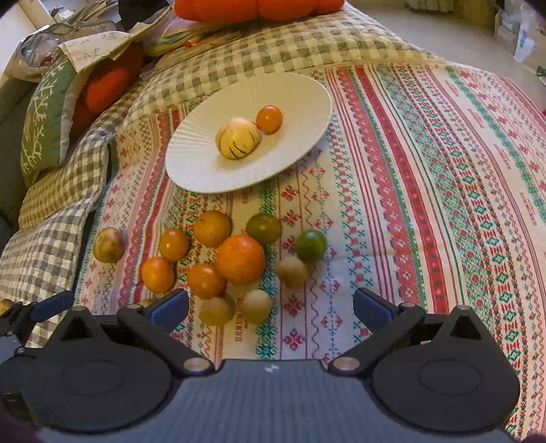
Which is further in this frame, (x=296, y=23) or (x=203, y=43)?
(x=203, y=43)

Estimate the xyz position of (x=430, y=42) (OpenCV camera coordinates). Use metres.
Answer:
(0.446, -0.529, 0.446)

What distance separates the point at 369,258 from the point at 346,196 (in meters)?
0.067

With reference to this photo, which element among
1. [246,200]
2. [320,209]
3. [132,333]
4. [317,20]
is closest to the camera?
[132,333]

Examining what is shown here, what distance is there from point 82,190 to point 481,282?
0.600 m

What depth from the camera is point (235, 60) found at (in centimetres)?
34.7

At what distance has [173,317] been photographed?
107mm

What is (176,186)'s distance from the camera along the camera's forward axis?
33.2cm

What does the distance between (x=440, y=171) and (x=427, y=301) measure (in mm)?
137

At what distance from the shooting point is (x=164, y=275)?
24.0 centimetres

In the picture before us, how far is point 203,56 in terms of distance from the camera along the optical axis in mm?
396

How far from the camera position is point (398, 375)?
48 millimetres

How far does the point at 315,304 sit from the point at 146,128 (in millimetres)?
411

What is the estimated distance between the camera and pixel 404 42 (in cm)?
28.6

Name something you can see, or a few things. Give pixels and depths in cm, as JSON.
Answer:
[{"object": "brownish apple-like fruit", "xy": [109, 244], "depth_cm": 28.6}, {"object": "white plate", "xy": [300, 99], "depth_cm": 28.3}, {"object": "pale striped fruit", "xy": [238, 137], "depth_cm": 27.4}, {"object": "small orange tomato", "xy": [269, 118], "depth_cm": 28.6}]

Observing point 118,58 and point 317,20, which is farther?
point 118,58

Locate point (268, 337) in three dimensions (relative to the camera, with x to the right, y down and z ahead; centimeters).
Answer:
(-0.2, 8.9, 20.1)

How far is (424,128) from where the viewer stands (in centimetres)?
24.9
